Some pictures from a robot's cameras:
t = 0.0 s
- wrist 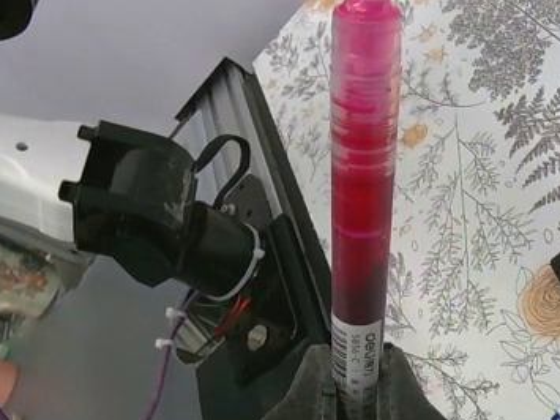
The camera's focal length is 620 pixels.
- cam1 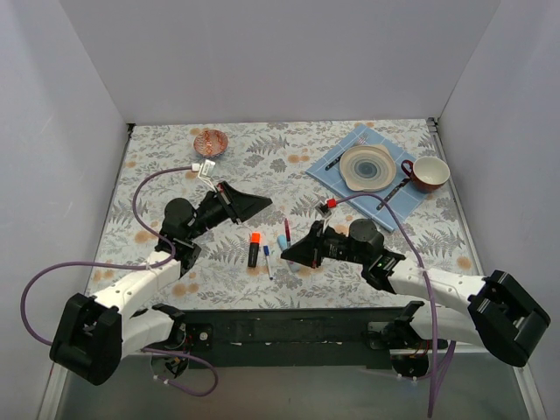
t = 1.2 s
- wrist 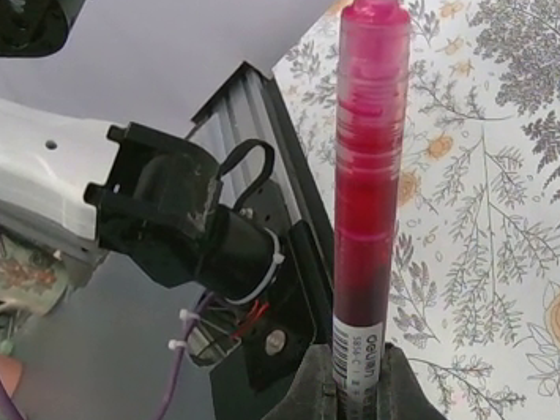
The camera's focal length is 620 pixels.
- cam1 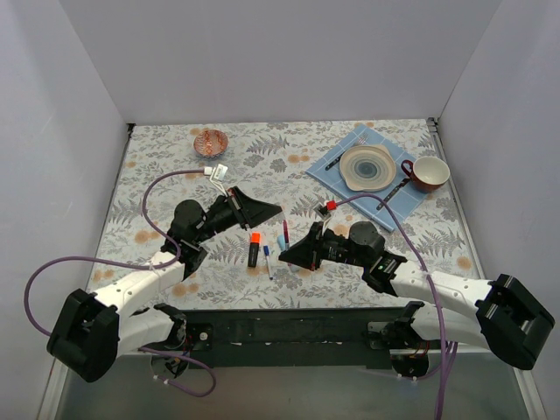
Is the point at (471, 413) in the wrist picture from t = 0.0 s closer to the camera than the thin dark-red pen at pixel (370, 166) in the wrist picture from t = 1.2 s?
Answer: no
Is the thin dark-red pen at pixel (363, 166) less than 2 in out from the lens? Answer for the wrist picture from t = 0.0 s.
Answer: no
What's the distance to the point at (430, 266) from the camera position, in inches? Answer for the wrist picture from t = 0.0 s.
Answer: 14.0
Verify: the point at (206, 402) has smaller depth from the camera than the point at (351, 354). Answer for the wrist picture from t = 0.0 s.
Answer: no
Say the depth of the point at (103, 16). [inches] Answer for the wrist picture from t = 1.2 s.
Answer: 26.6
